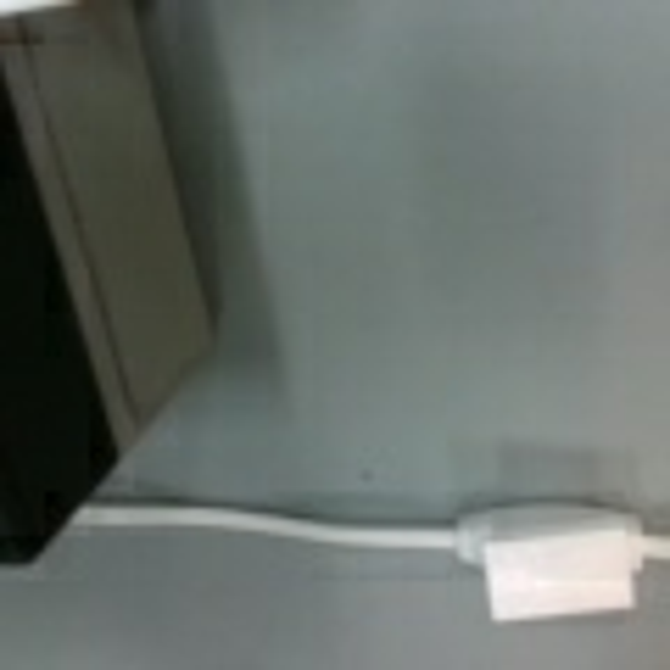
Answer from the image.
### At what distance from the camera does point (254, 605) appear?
0.324 m

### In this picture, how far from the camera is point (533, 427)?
0.273 m

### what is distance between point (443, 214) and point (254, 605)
0.168 m

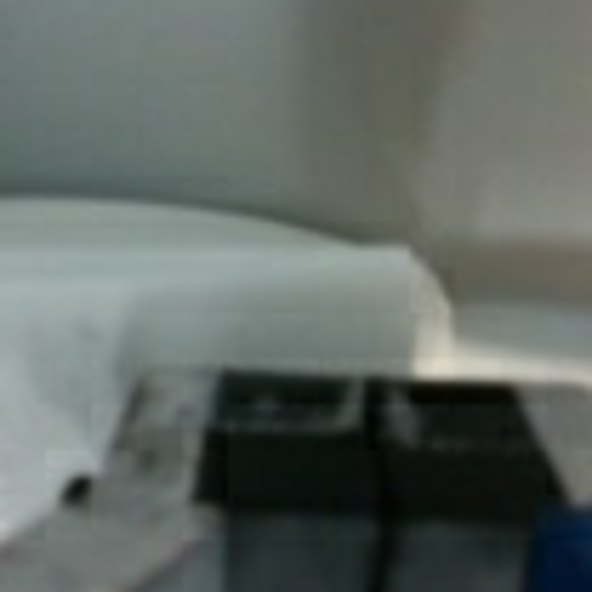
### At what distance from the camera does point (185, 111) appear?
0.073 m

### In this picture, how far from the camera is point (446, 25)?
0.070 m

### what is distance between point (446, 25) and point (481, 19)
0.003 m

